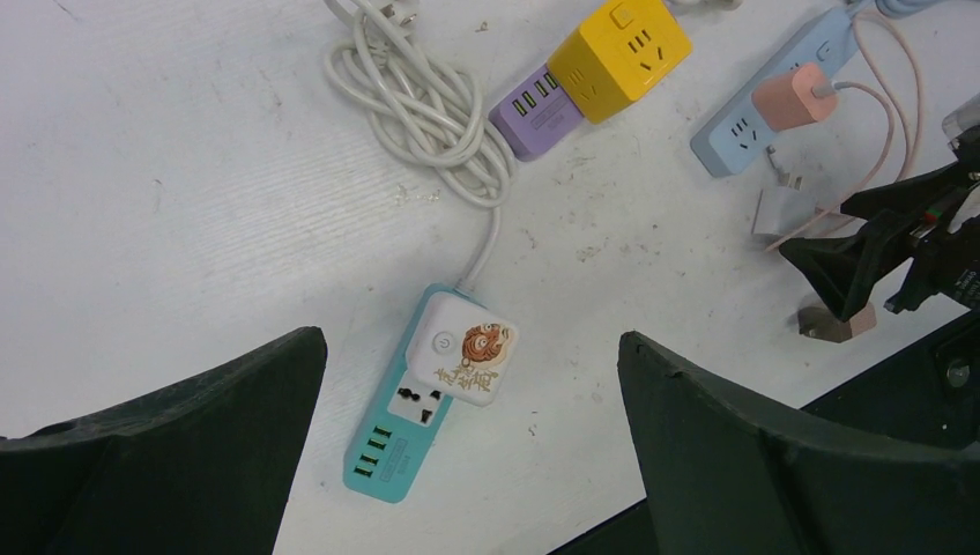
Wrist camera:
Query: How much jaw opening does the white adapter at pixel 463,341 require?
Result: 6.0cm
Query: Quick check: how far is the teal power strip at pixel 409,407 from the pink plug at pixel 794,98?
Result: 36.5cm
